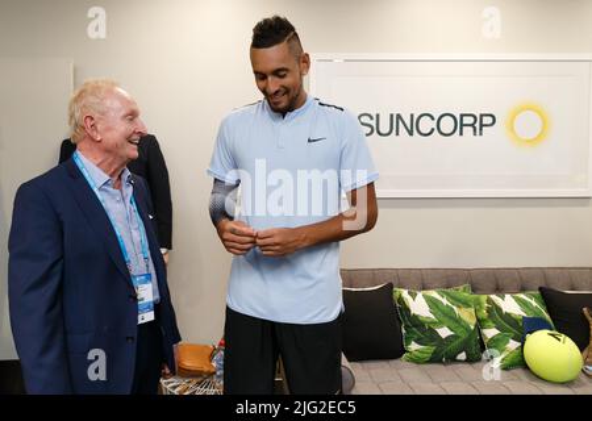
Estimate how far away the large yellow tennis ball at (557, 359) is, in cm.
243.9
